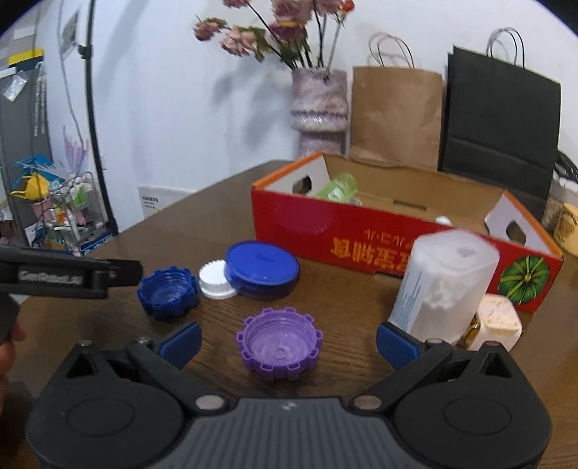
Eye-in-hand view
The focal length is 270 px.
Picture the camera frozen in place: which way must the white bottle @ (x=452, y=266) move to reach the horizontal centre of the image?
Left
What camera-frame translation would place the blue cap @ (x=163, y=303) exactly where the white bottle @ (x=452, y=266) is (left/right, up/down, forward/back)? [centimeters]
Right 18.8 centimeters / up 3.0 centimeters / back 6.0 centimeters
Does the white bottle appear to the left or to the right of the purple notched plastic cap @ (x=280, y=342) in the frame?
Right
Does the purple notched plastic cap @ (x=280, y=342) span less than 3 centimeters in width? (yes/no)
No
